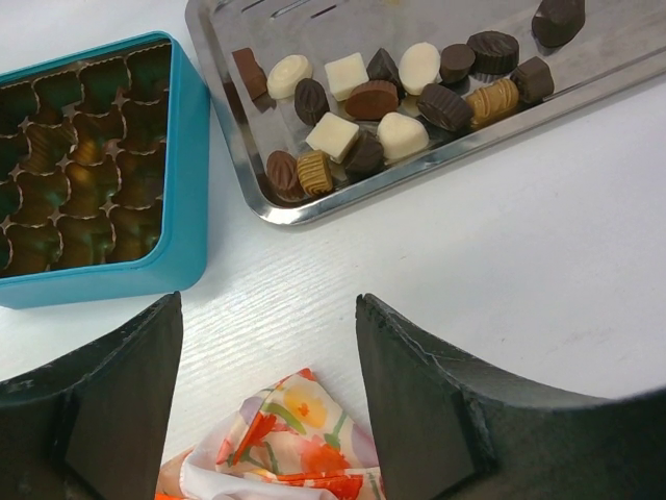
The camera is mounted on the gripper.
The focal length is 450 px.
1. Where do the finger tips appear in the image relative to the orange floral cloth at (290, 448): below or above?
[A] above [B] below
[A]
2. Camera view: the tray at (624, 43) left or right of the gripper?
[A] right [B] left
[A]
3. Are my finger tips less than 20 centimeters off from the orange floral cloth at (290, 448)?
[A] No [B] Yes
[B]
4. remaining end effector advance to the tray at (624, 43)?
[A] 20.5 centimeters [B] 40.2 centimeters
[A]
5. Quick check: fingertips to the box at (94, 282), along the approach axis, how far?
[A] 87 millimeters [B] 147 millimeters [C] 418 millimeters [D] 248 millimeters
[A]
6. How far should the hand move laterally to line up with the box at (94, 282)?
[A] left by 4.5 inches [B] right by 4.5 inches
[A]
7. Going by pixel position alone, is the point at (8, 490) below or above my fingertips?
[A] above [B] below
[B]
